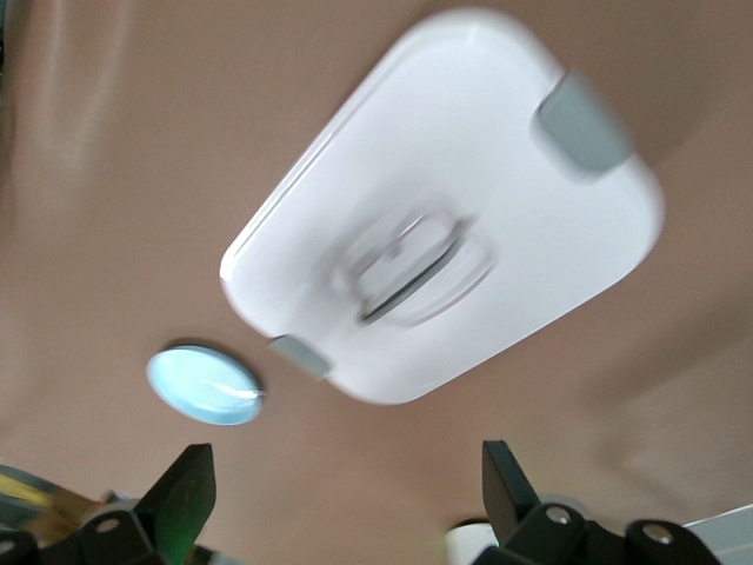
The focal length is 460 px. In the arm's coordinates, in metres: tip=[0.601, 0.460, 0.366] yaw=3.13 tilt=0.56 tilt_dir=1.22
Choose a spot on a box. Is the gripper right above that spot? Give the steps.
Box: pixel (494, 165)
Spot straight below the gripper: (419, 194)
Gap right in the picture ≈ 0.051 m
Gap up in the picture ≈ 0.026 m
Picture right, in the arm's axes = (cos(yaw), sin(yaw)) = (cos(3.13), sin(3.13)) = (-1.000, 0.012)
Picture up, in the arm's axes = (-sin(yaw), cos(yaw)) = (-0.012, -1.000)
Move = gap right × picture right + gap up × picture up = 0.051 × (-1.000, 0.012) + 0.026 × (-0.012, -1.000) = (-0.051, -0.025) m
Target = tip + move = (0.601, 0.460) + (-0.051, -0.025) = (0.550, 0.435) m
Length of the move = √((-0.051)² + (-0.025)²) = 0.057 m
Lined up (within 0.02 m)? 0.057 ≥ 0.02, so no
